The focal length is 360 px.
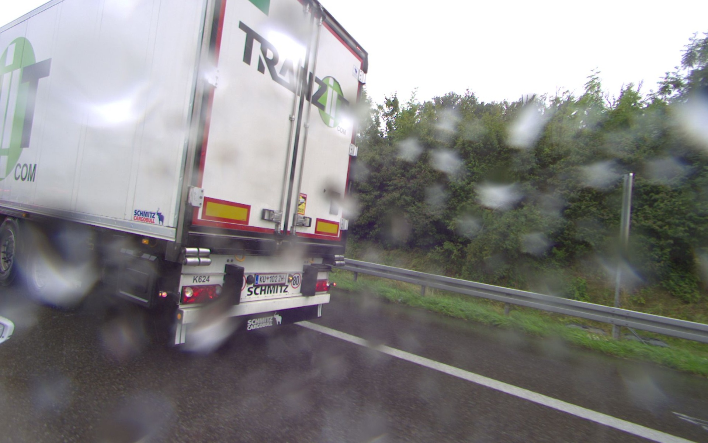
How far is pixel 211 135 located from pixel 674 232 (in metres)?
11.6

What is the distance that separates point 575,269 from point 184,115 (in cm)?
1184

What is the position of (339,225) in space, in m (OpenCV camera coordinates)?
(-0.22, -0.08, 5.15)

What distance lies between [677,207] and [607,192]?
1624 millimetres

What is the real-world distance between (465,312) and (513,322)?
1.01 metres

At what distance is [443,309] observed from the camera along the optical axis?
839 centimetres

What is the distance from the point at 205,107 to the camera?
317 centimetres

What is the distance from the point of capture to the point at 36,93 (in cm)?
494

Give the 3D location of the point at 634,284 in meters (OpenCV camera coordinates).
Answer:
(7.99, 1.45, 10.43)

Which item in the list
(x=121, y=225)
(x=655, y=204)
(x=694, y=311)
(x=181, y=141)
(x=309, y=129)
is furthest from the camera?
(x=655, y=204)

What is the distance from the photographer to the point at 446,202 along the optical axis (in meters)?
12.6

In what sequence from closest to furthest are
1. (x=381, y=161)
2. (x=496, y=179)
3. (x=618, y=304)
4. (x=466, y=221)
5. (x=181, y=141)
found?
(x=181, y=141), (x=618, y=304), (x=496, y=179), (x=466, y=221), (x=381, y=161)

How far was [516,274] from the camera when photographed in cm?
1166

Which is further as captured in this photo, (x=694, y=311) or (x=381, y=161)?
(x=381, y=161)

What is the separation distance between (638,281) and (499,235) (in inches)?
157

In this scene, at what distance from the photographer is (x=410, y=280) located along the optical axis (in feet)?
30.2

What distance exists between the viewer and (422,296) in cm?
898

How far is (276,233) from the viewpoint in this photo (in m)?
3.96

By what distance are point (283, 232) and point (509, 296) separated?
5.91 meters

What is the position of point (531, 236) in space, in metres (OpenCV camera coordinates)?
(5.52, 0.15, 11.38)

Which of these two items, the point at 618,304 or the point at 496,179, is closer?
the point at 618,304

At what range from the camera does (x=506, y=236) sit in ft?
36.1

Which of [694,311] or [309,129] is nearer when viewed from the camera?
[309,129]
